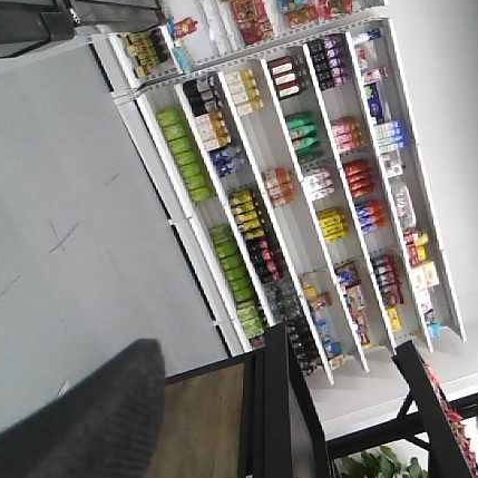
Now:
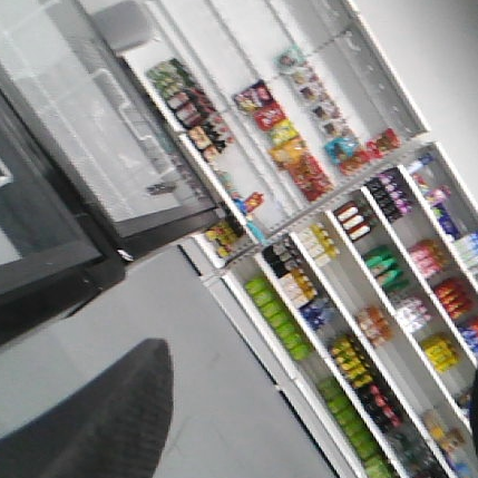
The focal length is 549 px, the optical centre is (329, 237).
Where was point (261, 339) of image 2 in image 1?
[164, 171]
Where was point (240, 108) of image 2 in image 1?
out of view
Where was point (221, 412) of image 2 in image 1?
[112, 228]
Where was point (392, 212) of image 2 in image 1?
[326, 79]
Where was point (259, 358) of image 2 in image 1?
[158, 189]
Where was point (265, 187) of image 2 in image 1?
[202, 15]
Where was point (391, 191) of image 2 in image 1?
[331, 57]
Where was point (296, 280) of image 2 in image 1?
[213, 123]
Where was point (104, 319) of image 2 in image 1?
[4, 101]
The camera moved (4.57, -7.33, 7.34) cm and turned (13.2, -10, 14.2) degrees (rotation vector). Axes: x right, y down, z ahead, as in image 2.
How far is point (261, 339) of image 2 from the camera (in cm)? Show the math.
In image 1: (164, 171)
Lens distortion: small
Without the rotation = (164, 171) rotated by (-13.2, 10, -14.2) degrees = (268, 327)
Parallax in y = 327 - 339 = -12 px
Pixels from centre = 327 - 237 = 90 px
Depth = (focal length * move down - pixels from centre * move ahead) / parallax = (549 * (-7.33) - 90 * 7.34) / (-12) = (-4024.17 - 660.6) / (-12) = -4684.77 / (-12) = 390.4 cm
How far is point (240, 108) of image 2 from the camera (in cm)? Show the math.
In image 1: out of view, so can't triangulate
Estimated depth: about 404.1 cm
